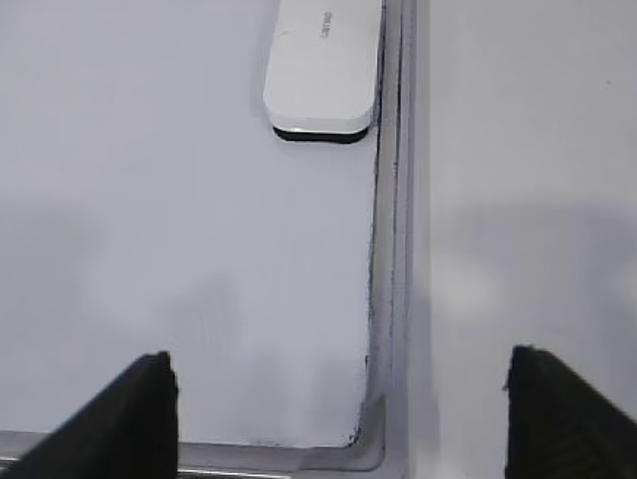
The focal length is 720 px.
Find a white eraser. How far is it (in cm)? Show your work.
Pixel: (320, 87)
Opposite edges: (270, 52), (377, 59)
Size in the image = √((377 − 270)² + (59 − 52)²) = 107 px
True size ≈ 6.5 cm
Distance = focal length × true size / size in the image = 720 × 6.5 / 107 = 43.7 cm
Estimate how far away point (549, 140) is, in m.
0.408
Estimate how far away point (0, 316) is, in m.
0.342
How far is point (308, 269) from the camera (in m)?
0.357
